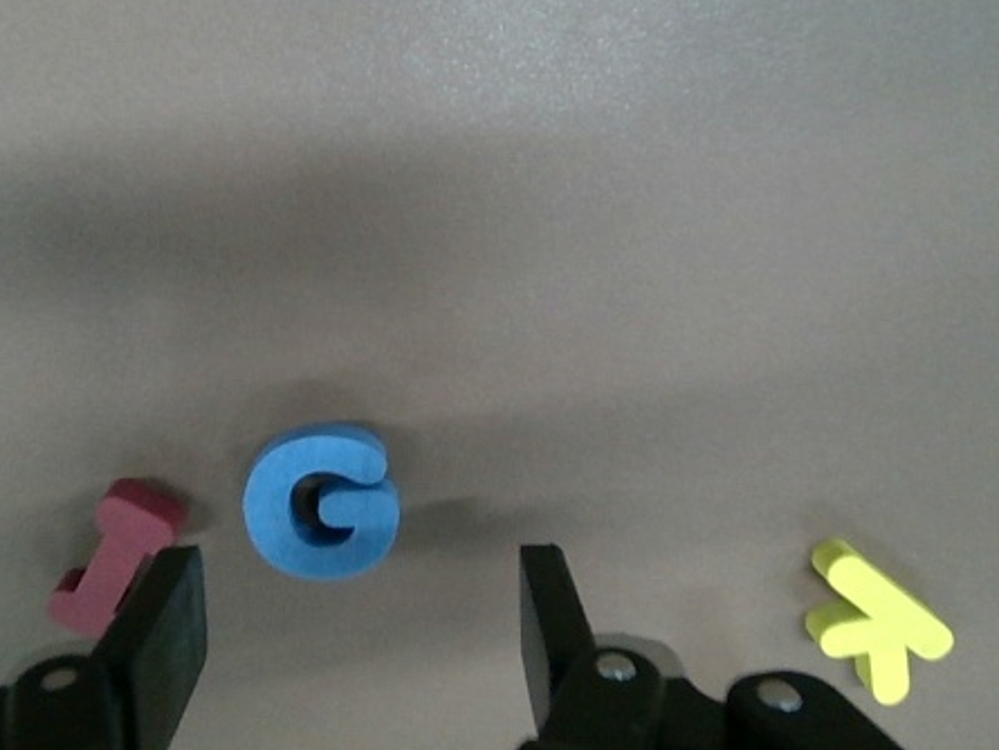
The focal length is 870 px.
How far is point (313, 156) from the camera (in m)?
0.17
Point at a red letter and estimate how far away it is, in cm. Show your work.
Pixel: (115, 558)
Edges: (81, 635), (155, 486)
Apparent size = √((155 − 81)² + (635 − 486)²) = 166 px
Real size ≈ 3.4 cm
Depth = focal length × real size ÷ apparent size = 870 × 3.4 ÷ 166 = 17.8 cm
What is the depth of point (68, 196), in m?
0.17
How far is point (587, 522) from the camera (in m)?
0.18
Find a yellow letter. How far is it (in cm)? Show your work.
Pixel: (878, 625)
Edges: (830, 657), (897, 583)
Apparent size = √((897 − 830)² + (657 − 583)²) = 100 px
Real size ≈ 2.1 cm
Depth = focal length × real size ÷ apparent size = 870 × 2.1 ÷ 100 = 18.3 cm
